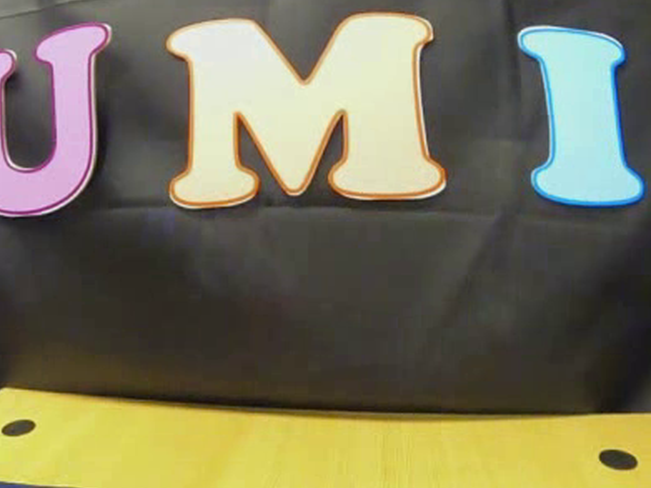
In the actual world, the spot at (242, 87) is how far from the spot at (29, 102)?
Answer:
30.0 centimeters
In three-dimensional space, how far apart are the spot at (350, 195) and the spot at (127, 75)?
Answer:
35.6 centimeters
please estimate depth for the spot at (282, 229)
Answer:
69.1 centimeters
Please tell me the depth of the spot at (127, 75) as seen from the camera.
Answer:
67.0 centimeters
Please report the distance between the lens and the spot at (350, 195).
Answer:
69.3 centimeters
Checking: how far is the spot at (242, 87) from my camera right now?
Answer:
68.2 centimeters
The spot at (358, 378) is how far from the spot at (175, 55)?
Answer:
56.4 centimeters
